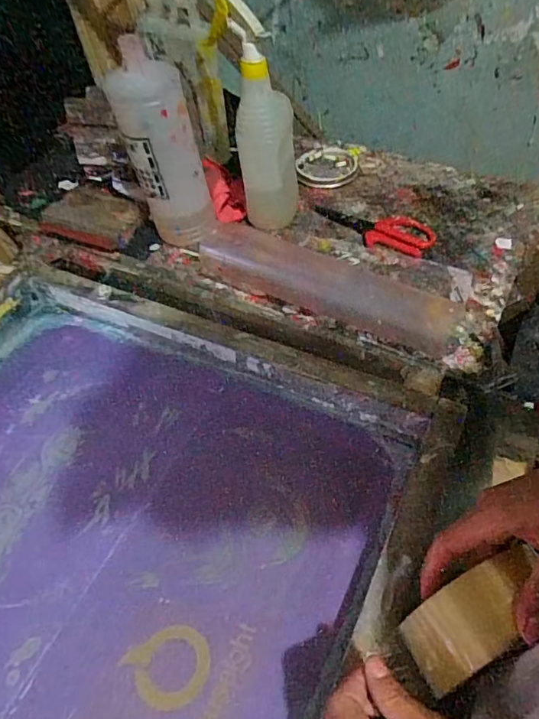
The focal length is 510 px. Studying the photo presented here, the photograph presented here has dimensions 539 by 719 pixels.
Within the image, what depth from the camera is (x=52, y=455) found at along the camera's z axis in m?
0.534

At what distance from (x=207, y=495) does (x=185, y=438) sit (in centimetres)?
6.9

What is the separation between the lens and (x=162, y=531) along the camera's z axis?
471 millimetres

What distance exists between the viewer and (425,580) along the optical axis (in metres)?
0.320

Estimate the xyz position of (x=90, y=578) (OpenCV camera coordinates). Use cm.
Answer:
(-15.4, 19.2, 44.8)

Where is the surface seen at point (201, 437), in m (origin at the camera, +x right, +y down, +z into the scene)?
(-0.069, 0.082, 0.532)

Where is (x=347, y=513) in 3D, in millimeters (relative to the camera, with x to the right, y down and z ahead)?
(74, 144, 457)

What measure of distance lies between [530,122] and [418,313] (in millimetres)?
684

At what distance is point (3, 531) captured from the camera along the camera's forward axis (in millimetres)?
486

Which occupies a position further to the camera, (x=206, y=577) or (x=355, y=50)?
(x=355, y=50)

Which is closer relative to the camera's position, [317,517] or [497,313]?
[317,517]

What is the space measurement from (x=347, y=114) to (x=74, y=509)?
3.188 ft

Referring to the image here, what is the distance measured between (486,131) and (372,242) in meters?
0.554

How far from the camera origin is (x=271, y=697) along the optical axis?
1.214 feet

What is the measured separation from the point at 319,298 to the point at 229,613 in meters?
0.364

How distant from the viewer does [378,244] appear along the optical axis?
68.8 cm

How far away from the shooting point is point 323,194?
0.780m

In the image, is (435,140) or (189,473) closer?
(189,473)

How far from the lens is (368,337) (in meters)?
0.591

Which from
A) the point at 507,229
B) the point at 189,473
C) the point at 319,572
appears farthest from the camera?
the point at 507,229

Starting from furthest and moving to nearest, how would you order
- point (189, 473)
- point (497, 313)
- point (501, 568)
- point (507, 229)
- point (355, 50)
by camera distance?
1. point (355, 50)
2. point (507, 229)
3. point (497, 313)
4. point (189, 473)
5. point (501, 568)

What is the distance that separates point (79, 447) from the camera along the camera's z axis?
0.537m

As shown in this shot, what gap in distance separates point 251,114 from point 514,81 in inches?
24.91
